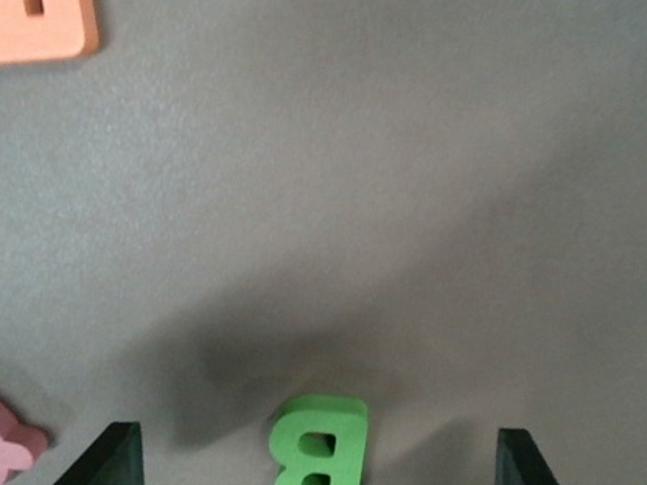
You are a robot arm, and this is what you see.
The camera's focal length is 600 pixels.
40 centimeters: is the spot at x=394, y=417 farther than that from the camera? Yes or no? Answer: No
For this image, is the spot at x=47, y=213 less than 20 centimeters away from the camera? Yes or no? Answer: Yes
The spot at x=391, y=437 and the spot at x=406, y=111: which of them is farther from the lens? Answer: The spot at x=391, y=437
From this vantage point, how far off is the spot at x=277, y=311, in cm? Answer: 15.5 centimeters
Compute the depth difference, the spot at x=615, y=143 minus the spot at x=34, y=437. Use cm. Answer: -2.3 centimeters
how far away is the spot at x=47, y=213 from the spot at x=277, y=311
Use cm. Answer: 6.1 centimeters
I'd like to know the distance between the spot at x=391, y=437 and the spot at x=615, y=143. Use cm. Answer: 9.6 centimeters
